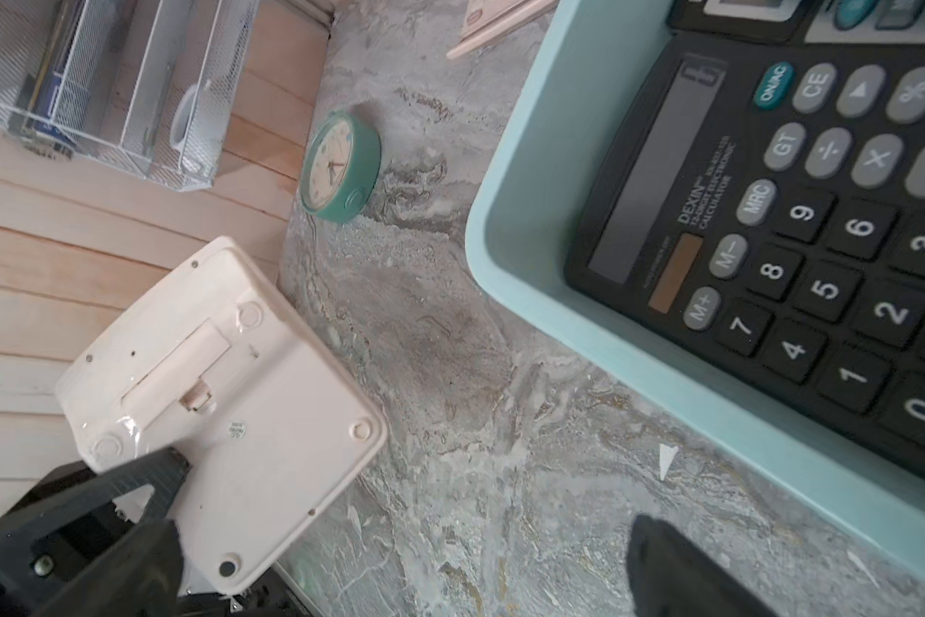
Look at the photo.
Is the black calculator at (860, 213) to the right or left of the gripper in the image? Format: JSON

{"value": "right"}

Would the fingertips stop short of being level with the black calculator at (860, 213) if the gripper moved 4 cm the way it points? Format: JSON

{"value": true}

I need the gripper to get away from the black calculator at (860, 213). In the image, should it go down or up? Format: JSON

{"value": "down"}

